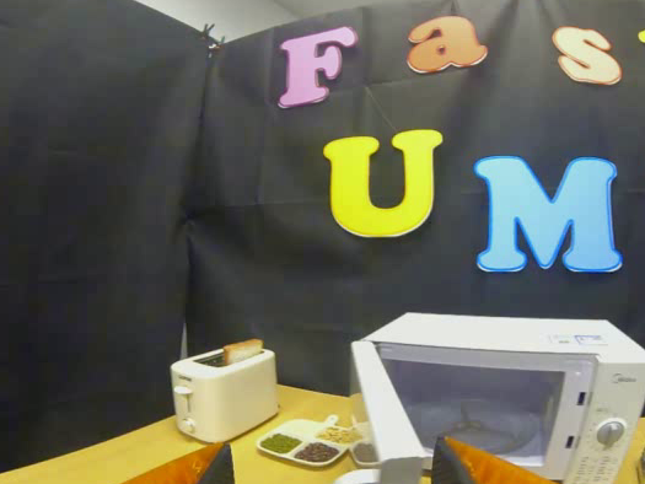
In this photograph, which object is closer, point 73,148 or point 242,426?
point 242,426

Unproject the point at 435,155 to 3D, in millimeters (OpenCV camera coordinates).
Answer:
(266, -244, 920)

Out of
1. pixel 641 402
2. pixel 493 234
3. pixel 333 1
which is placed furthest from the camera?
pixel 333 1

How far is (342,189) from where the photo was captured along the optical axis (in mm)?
1009

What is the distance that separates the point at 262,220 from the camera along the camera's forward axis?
107.9cm

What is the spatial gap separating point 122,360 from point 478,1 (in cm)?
152.9

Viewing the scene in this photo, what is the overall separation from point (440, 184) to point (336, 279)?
36.2 centimetres

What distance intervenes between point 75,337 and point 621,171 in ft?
4.442

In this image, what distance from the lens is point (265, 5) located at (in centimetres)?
240.5

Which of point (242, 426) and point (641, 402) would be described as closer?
point (641, 402)

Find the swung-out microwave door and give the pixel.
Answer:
[387, 471]

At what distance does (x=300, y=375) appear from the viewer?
96.9 centimetres

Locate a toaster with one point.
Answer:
(224, 393)

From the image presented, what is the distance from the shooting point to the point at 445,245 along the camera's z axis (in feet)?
2.886

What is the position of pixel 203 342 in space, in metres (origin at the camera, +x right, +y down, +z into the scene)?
(-0.344, 0.321, 1.083)

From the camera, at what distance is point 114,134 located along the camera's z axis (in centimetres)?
94.3

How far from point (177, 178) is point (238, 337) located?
21.50 inches

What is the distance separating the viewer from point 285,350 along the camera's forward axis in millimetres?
994

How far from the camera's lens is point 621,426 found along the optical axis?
0.326 metres
